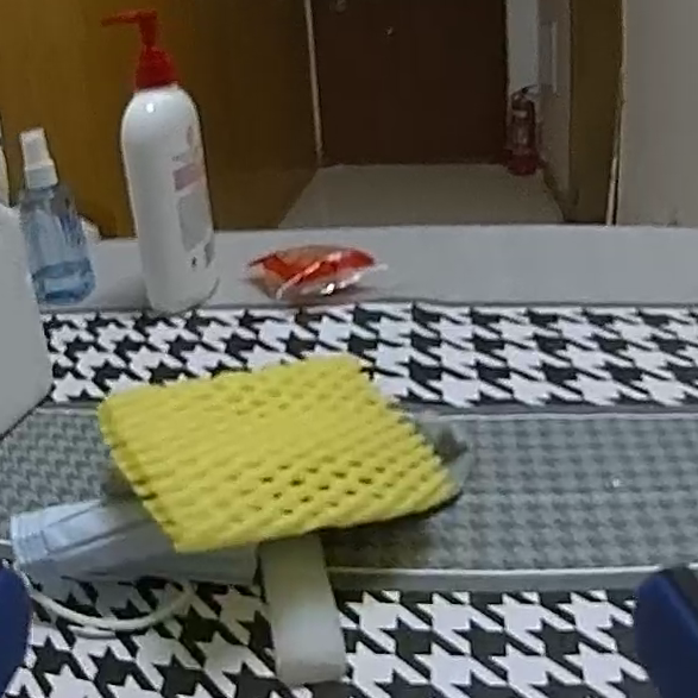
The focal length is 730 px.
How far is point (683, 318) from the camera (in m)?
0.420
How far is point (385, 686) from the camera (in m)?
0.212
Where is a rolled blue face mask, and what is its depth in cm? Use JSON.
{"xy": [80, 545], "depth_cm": 23.2}
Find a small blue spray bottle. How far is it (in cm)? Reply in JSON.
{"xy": [52, 230], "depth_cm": 50.0}
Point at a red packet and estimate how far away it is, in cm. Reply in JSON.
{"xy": [312, 271], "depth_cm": 46.5}
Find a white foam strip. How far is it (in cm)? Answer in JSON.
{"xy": [306, 616], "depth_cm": 22.8}
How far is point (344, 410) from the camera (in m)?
0.261
